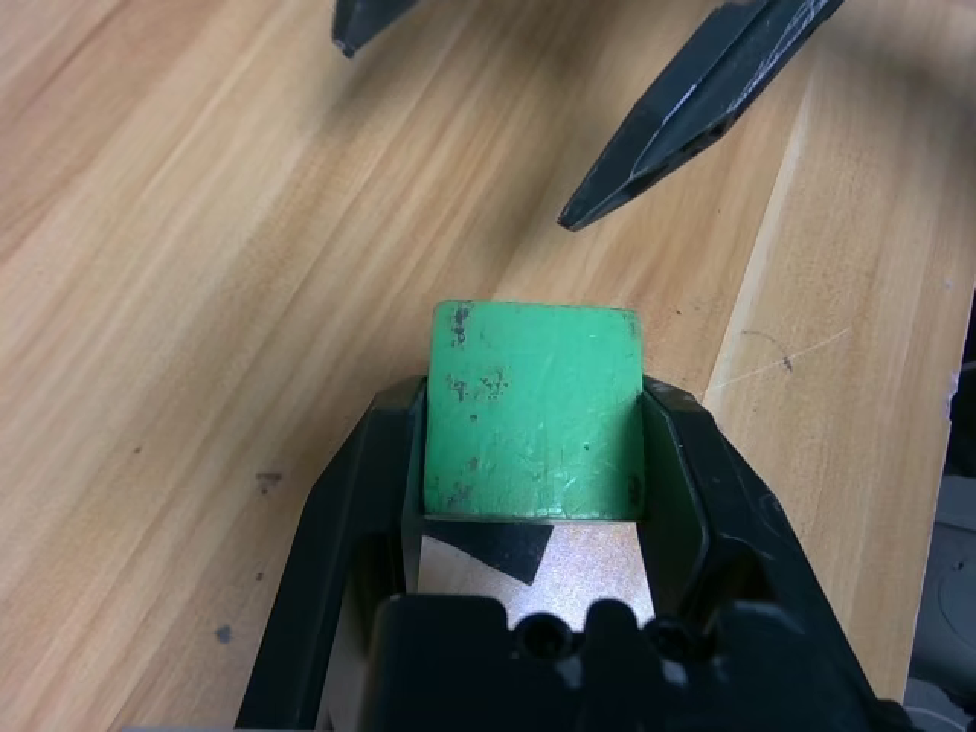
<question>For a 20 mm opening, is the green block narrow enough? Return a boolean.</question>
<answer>False</answer>
